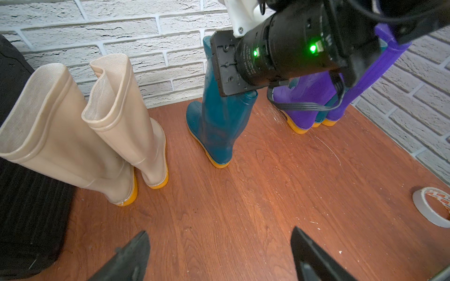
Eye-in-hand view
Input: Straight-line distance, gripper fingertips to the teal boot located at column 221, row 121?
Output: 24.2 cm
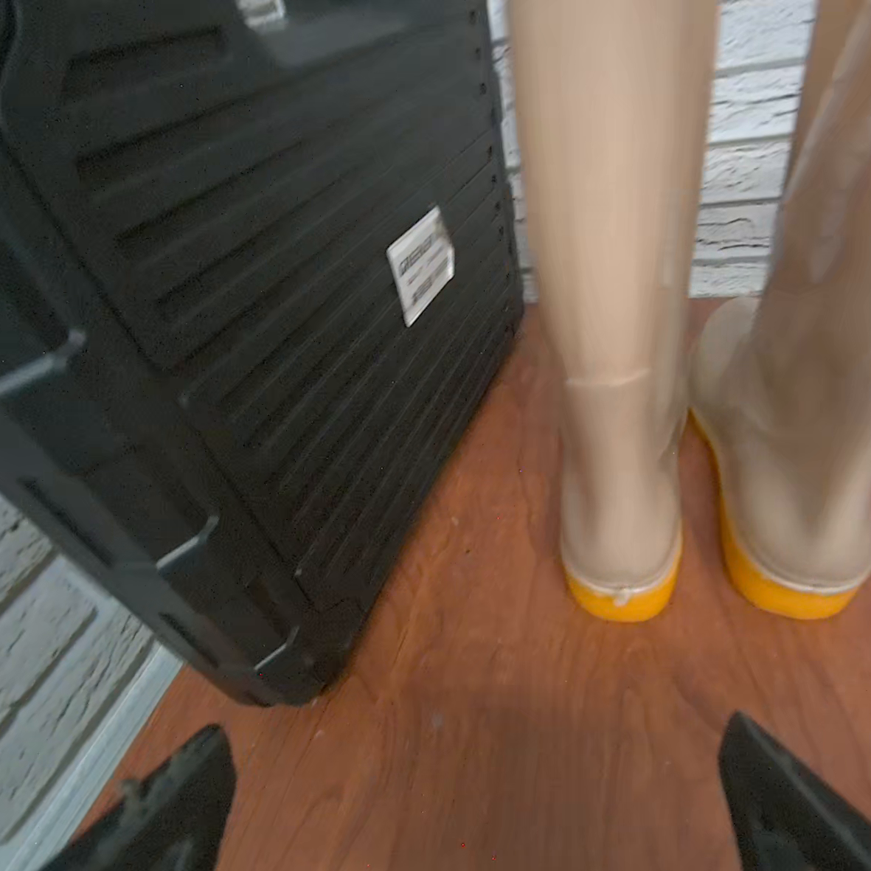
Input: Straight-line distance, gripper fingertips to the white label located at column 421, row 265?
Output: 24.1 cm
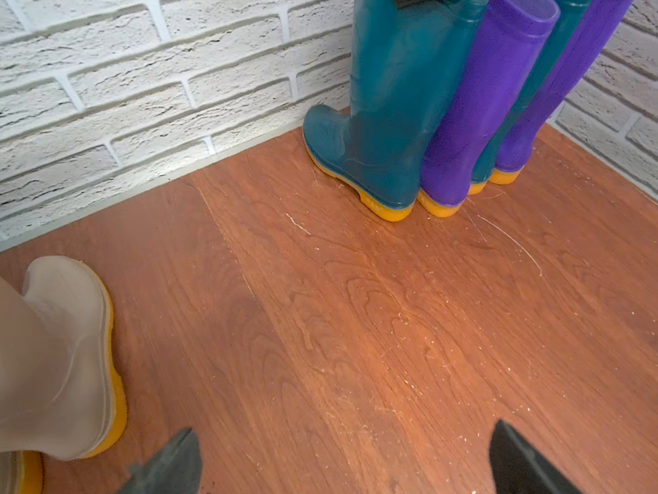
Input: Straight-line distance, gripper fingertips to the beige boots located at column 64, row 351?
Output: 34.6 cm
